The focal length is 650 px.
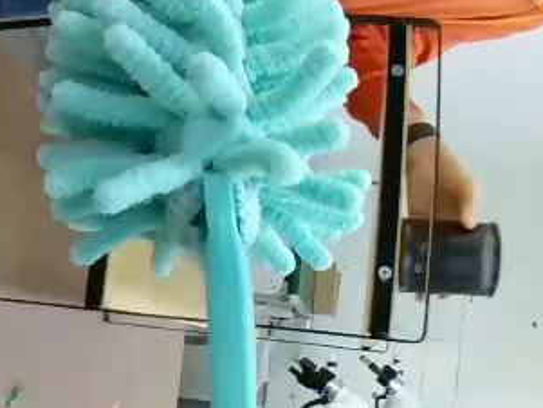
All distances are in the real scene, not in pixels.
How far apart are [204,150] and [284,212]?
0.094 ft

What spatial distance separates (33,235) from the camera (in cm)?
61.1

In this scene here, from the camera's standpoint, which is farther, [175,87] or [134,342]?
[134,342]

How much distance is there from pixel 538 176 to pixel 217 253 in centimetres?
380.8

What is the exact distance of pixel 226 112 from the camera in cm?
13.6

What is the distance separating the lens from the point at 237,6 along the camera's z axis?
0.492ft

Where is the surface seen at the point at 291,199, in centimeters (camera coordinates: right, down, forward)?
(0.5, -0.1, 15.5)

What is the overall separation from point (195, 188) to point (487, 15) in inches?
27.51

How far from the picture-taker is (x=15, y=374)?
580mm

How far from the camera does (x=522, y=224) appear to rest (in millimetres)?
3684

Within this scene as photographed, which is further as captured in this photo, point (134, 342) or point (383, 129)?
point (134, 342)

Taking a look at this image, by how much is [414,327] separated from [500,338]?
11.512ft

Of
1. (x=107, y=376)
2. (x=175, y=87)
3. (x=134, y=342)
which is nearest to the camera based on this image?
(x=175, y=87)

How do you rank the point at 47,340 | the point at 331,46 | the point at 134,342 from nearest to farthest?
the point at 331,46 < the point at 47,340 < the point at 134,342

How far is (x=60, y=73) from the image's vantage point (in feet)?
0.476

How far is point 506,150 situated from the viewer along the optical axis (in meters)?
3.405

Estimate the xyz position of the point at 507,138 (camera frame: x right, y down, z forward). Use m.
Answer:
(1.217, -0.367, 3.230)

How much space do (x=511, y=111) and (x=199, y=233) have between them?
10.101ft

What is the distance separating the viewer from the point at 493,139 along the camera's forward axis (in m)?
3.326

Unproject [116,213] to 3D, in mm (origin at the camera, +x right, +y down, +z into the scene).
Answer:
(-34, 2, 142)

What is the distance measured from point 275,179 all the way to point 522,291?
3.798 meters

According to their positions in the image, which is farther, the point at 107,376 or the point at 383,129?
the point at 107,376

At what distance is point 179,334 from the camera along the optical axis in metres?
1.173
